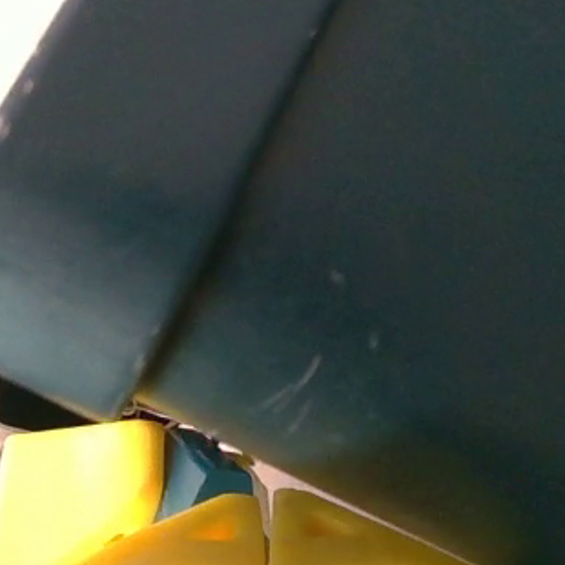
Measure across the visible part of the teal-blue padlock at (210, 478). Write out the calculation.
Real size ~ 1.5 cm
Edge pixels: (166, 473), (253, 484)
Size in pixels = sqrt((253 - 166)**2 + (484 - 473)**2) = 88 px
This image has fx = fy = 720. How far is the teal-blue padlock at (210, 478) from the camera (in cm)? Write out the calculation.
Depth = focal length * real size / size in pixels = 720 * 1.5 / 88 = 12.3 cm
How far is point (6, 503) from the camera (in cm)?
12.4
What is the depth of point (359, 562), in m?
0.072
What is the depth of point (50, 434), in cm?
13.1
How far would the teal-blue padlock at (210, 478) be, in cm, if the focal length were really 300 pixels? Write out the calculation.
Depth = focal length * real size / size in pixels = 300 * 1.5 / 88 = 5.1 cm
